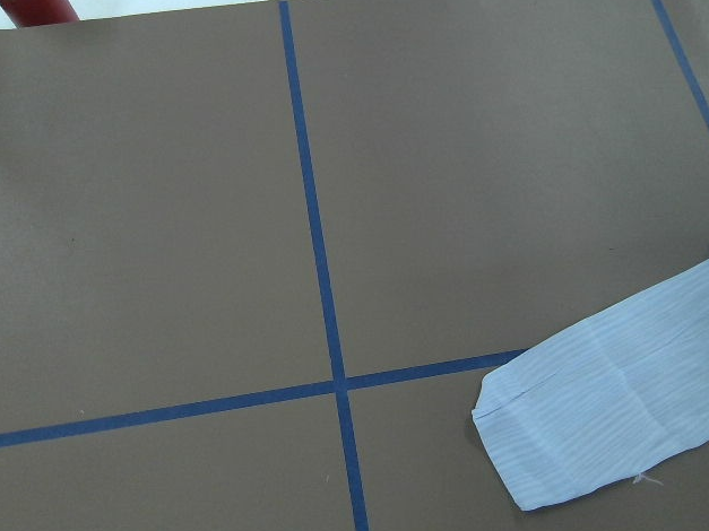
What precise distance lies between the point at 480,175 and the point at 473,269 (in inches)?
3.68

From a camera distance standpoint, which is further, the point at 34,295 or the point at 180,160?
the point at 180,160

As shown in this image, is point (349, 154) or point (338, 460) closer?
point (338, 460)

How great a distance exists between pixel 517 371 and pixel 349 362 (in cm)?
13.8

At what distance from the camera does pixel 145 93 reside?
0.510 meters

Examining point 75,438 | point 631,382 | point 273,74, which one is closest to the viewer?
point 75,438

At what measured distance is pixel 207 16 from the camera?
0.542m

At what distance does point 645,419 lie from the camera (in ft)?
1.392

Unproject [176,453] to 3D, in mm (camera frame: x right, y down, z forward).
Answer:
(-137, 146, 406)

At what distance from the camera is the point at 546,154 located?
1.648 feet

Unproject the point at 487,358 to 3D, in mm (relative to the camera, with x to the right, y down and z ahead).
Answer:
(111, 78, 438)

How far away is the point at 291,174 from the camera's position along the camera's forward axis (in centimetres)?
48.7

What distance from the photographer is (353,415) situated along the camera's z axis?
0.420m

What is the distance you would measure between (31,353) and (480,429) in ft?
1.206

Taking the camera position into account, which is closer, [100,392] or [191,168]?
[100,392]

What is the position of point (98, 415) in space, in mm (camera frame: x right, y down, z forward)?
(-201, 118, 414)

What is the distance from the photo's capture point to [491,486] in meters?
0.407

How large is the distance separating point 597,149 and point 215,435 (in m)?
0.431

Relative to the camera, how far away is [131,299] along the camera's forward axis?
0.444m

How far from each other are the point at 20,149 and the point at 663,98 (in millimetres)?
623

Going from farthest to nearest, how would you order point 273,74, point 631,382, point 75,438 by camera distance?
1. point 273,74
2. point 631,382
3. point 75,438

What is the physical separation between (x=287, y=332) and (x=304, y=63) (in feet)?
0.895

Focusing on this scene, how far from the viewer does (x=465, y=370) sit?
0.435m
